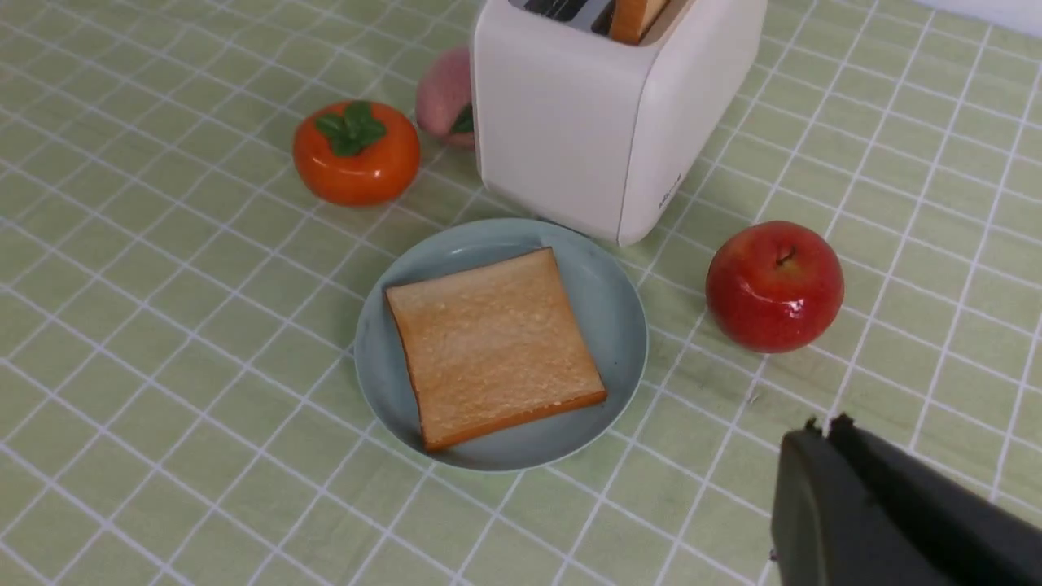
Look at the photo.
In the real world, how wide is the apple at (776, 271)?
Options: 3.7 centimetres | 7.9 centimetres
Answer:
7.9 centimetres
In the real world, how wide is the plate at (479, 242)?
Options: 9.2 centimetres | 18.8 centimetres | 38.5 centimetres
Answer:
18.8 centimetres
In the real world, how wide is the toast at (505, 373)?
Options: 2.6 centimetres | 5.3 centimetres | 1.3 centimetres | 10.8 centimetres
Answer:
10.8 centimetres
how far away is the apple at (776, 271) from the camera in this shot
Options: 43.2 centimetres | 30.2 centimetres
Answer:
43.2 centimetres
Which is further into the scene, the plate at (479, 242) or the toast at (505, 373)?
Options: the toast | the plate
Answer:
the plate
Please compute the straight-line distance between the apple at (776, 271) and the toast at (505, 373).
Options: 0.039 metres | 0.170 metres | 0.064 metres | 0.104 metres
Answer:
0.170 metres
